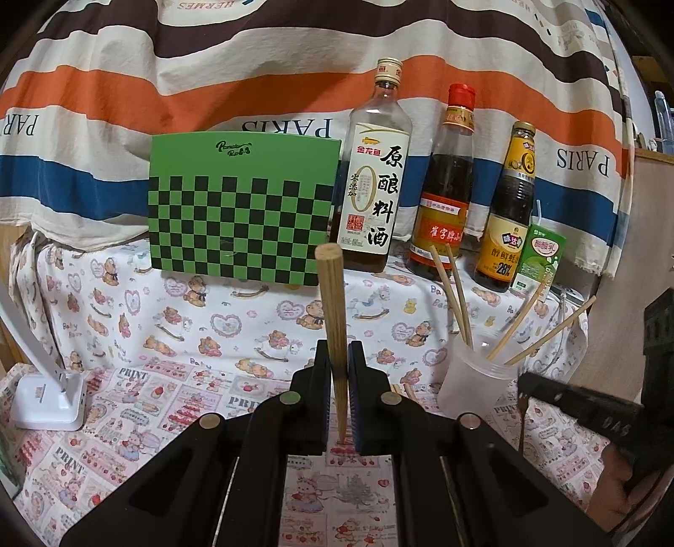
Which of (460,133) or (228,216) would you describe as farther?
(460,133)

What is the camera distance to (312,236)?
0.716 ft

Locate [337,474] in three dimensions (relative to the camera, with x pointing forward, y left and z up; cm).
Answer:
(19.2, -0.2, -18.0)

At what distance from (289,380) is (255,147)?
266 mm

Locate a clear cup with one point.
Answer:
(476, 379)

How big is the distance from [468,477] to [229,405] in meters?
0.269

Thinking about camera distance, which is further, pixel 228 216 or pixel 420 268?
pixel 420 268

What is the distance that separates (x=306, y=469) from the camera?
0.192 m

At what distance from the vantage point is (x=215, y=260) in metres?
0.218

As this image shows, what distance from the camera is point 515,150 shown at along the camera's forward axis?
0.817ft

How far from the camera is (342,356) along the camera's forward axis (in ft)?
0.321

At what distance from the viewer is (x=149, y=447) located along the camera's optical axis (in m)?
0.161

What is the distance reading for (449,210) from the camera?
0.270 m

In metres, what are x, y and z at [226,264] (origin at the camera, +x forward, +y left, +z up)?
(0.221, 0.100, 0.015)

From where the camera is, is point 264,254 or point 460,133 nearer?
point 264,254

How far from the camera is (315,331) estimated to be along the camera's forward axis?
11.17 inches

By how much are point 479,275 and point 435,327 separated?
4.07 inches

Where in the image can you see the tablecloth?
(169,337)

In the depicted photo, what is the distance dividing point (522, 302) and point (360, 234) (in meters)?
0.254

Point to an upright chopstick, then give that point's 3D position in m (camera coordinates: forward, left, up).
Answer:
(333, 303), at (0.079, 0.001, -0.007)
